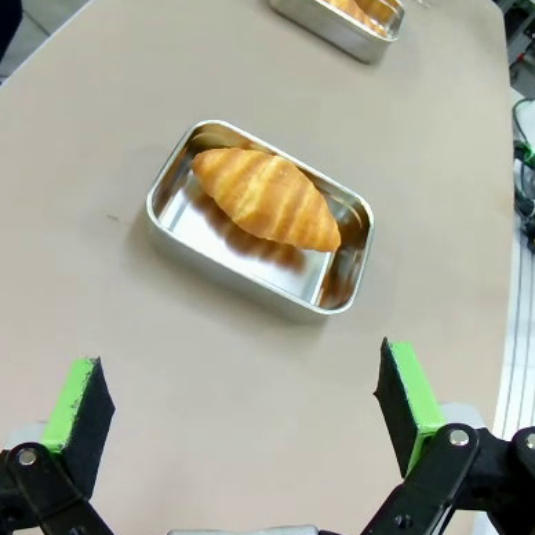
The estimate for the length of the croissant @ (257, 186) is 12.3 centimetres.
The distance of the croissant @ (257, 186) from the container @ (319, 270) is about 10.4 centimetres.
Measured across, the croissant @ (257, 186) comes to 7.0 centimetres.
